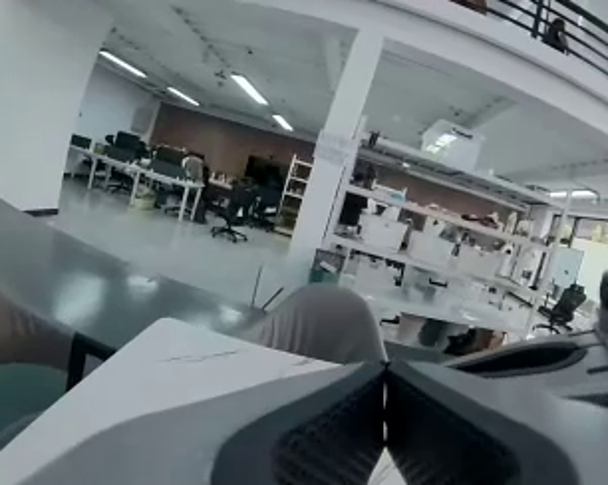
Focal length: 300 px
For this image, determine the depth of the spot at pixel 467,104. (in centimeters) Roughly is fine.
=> around 295 cm
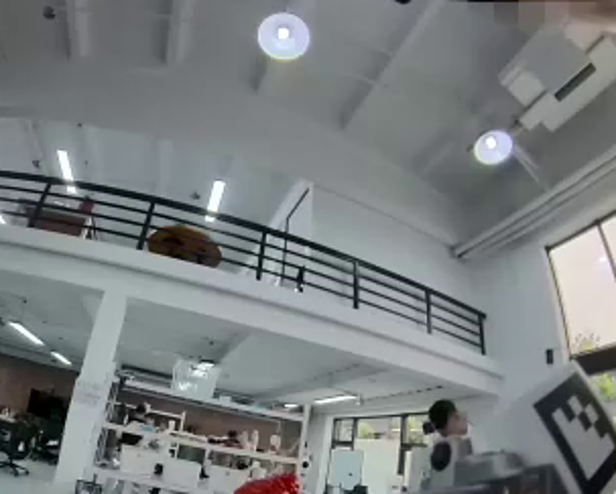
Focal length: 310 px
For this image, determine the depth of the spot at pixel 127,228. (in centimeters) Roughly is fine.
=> around 317 cm
